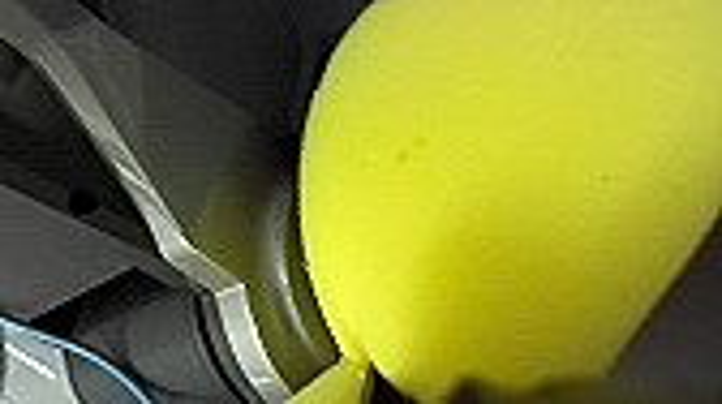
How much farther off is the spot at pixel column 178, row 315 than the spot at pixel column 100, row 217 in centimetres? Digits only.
2.7
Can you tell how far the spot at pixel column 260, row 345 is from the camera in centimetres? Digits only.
13.3
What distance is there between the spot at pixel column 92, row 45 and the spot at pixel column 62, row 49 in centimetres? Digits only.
1.0
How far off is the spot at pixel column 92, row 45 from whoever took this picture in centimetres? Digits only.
13.6
